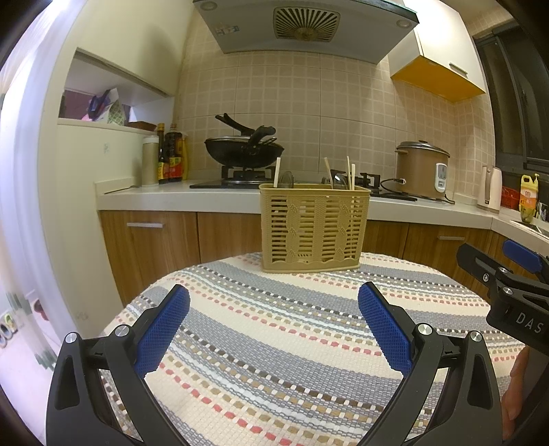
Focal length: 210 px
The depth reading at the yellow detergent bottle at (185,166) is 101.6 cm.
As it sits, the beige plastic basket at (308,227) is 14.0 cm tall.
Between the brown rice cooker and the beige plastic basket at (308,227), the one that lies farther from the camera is the brown rice cooker.
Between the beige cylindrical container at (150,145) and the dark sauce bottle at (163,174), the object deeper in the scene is the dark sauce bottle.
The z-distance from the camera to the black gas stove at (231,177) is 78.8 cm.
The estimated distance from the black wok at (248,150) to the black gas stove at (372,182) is 73.5 cm.
